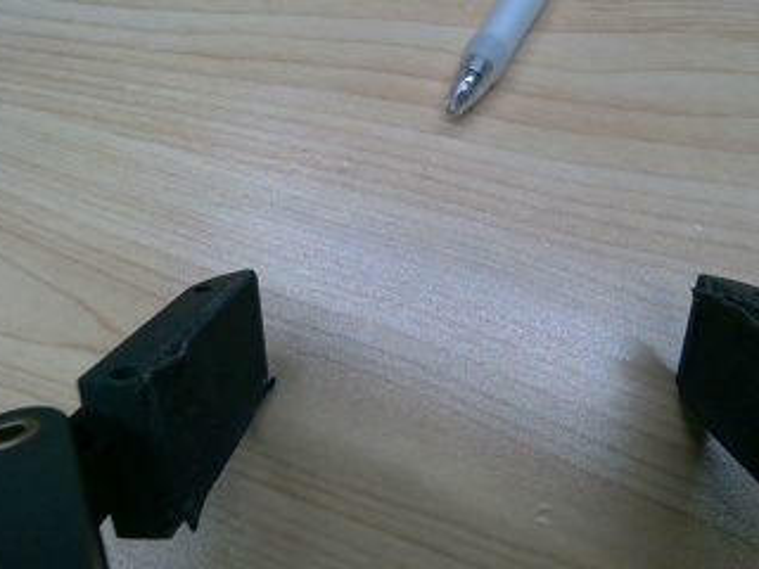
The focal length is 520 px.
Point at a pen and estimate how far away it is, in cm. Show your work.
Position in the image: (494, 46)
Edges: (471, 43), (508, 65)
Size in pixels = √((508 − 471)² + (65 − 43)²) = 43 px
True size ≈ 1.1 cm
Depth = focal length × true size / size in pixels = 520 × 1.1 / 43 = 13.3 cm
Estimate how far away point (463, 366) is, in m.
0.102
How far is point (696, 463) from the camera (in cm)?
9.4
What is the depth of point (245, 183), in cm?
12.2
